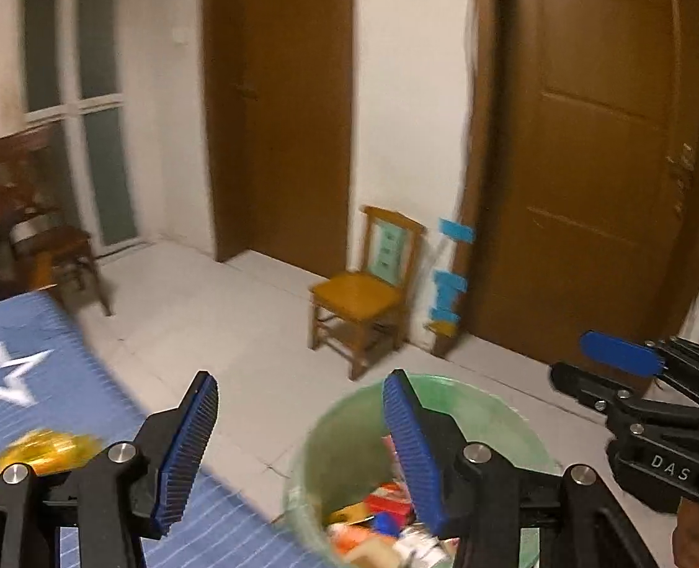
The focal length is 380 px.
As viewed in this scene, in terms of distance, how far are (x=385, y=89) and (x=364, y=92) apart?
85mm

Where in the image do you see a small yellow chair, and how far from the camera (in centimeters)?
(359, 292), 136.6 centimeters

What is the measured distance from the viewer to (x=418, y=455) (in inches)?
3.38

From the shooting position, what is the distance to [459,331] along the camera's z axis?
163.2 cm

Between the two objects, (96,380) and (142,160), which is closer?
(96,380)

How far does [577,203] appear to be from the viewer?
3.854 ft

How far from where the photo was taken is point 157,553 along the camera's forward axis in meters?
0.198

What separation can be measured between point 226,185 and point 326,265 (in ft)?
2.287

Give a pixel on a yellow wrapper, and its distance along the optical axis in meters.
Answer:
[50, 450], 0.213 meters

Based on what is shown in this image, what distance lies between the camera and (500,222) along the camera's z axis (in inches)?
53.57

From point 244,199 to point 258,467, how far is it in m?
1.507

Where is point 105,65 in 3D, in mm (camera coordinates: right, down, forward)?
(-1385, -1298, 1622)

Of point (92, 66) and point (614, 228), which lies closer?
point (614, 228)

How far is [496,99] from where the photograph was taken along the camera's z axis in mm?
1107

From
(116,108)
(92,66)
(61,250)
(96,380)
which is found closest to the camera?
(96,380)

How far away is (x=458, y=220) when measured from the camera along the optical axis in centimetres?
124.3

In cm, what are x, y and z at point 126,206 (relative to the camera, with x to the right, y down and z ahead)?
(-141.8, -50.3, 211.0)

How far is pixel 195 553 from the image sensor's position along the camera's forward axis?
0.206 meters

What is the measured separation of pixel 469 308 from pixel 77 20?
257.9 centimetres

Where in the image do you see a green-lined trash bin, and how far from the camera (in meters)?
(475, 405), 0.383 meters
